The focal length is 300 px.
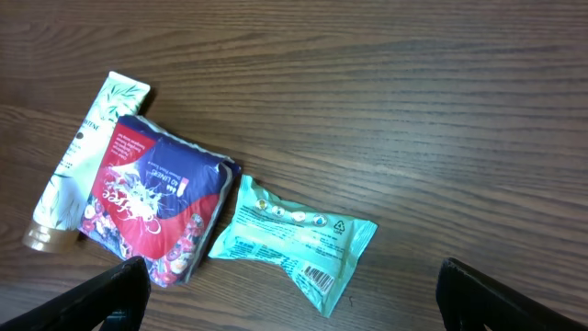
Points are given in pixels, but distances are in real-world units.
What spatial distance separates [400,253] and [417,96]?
0.456ft

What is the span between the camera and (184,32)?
1.143 ft

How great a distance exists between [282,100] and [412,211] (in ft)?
0.528

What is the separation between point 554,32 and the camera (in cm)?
24.0

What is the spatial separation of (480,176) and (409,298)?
0.387 feet

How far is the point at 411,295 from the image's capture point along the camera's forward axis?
249 mm

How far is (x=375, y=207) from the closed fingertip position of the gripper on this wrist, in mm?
186

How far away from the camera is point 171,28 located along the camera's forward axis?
1.165 feet

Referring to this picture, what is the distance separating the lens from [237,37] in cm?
32.6

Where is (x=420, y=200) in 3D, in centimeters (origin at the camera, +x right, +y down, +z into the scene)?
(11.1, 3.1, 25.5)

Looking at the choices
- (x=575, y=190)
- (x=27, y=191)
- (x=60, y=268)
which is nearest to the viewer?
(x=575, y=190)

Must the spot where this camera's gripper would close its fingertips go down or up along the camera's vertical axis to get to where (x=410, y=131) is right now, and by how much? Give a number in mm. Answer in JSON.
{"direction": "up", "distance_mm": 64}

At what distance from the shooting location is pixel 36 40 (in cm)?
42.4

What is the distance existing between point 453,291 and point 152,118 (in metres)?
0.349

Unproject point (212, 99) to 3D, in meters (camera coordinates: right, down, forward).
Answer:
(-0.086, -0.071, 0.327)

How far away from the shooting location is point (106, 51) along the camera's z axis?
38.2 cm

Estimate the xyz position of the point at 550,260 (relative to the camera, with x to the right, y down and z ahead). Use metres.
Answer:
(0.197, 0.073, 0.224)

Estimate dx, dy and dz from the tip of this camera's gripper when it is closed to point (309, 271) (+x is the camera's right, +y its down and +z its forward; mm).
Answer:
(15, 55, 154)

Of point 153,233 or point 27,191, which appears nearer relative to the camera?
point 153,233

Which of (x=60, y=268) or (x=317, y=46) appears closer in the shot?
(x=317, y=46)

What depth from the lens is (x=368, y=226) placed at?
25.3 cm

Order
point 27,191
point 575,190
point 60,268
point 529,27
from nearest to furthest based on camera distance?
point 575,190
point 529,27
point 60,268
point 27,191

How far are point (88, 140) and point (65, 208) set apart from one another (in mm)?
77

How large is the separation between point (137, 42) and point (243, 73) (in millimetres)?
158

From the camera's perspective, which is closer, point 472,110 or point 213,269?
point 472,110

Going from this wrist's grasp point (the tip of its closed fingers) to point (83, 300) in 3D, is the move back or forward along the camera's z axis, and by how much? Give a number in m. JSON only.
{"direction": "back", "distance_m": 0.028}

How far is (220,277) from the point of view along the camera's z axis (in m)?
0.301
